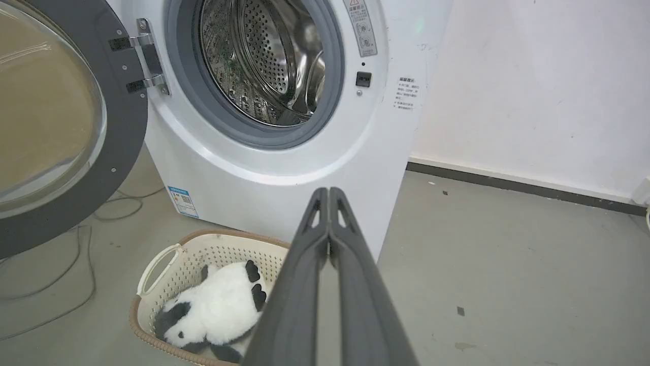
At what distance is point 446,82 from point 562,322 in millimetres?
714

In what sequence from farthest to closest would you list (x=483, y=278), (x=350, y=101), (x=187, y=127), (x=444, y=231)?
(x=444, y=231) > (x=483, y=278) > (x=187, y=127) > (x=350, y=101)

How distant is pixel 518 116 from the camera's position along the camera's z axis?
0.781 meters

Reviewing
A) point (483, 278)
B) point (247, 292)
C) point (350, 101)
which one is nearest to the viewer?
point (350, 101)

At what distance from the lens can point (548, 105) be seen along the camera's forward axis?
2.436 ft

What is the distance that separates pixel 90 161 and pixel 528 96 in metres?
1.082

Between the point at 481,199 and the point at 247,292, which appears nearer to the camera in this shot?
the point at 247,292

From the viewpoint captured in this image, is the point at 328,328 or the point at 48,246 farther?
the point at 48,246

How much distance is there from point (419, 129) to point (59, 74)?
913mm

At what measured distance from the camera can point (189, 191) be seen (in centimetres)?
66.5

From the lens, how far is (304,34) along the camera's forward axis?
71.8 centimetres

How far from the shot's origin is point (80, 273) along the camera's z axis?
0.615 metres

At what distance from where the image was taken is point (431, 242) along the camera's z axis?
0.741 metres

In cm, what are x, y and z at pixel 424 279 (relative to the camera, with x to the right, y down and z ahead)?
(26.1, 25.5, 64.6)

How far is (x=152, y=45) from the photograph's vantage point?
0.449 meters

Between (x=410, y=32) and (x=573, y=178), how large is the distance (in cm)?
95.6

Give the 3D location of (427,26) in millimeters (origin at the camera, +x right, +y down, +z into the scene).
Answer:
(132, -199, 312)

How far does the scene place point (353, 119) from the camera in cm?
43.4

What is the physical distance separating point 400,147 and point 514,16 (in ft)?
1.930

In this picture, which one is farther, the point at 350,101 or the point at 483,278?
the point at 483,278

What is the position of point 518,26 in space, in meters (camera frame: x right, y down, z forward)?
(0.531, -0.425, 0.651)

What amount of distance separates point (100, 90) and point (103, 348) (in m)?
0.516

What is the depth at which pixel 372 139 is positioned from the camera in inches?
16.72
